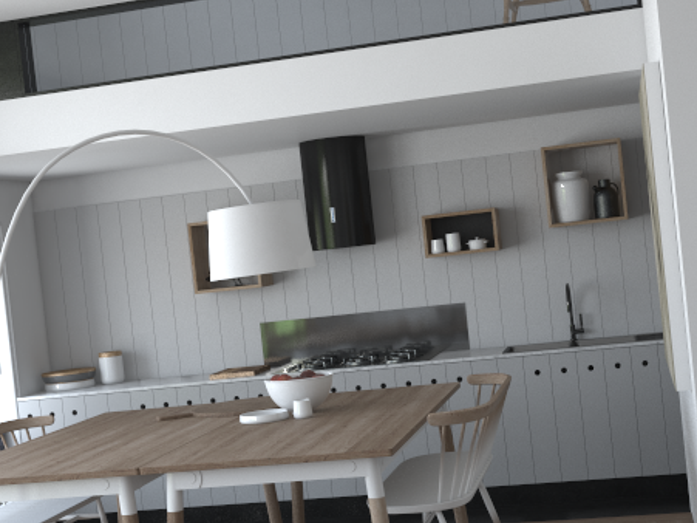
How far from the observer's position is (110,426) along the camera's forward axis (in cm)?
640

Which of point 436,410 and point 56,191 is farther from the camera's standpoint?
point 56,191

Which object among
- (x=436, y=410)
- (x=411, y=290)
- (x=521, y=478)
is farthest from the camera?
(x=411, y=290)

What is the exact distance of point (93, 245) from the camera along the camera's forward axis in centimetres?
910

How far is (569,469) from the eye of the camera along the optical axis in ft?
26.1

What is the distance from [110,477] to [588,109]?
4.48 metres

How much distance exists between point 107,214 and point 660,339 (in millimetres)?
3686

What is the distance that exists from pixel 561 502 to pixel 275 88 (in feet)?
9.81

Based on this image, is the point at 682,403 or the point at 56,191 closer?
the point at 682,403

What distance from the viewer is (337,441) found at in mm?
5050

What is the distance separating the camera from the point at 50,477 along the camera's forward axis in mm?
4983

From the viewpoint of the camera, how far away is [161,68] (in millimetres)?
7067

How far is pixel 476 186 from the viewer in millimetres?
8592

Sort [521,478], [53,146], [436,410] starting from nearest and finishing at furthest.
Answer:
[436,410] < [53,146] < [521,478]

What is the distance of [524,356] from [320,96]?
7.04 ft

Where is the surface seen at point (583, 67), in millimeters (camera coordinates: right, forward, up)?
(1113, 6577, 923)

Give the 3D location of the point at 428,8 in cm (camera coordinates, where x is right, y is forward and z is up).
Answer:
(39, 679, 125)

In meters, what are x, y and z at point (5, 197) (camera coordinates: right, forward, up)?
(-2.22, 8.78, 0.41)

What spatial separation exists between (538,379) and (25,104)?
3.30 m

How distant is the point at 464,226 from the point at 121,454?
3.77m

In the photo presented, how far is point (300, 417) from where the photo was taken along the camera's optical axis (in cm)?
587

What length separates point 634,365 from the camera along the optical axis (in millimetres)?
7871

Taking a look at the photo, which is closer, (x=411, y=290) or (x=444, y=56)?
(x=444, y=56)
